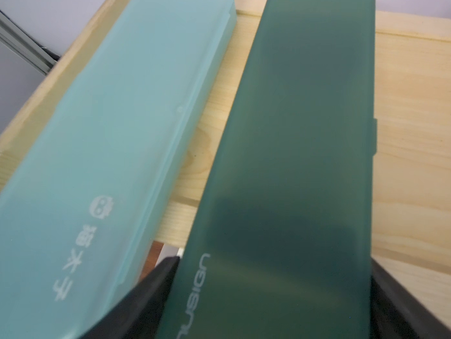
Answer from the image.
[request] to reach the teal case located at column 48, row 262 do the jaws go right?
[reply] No
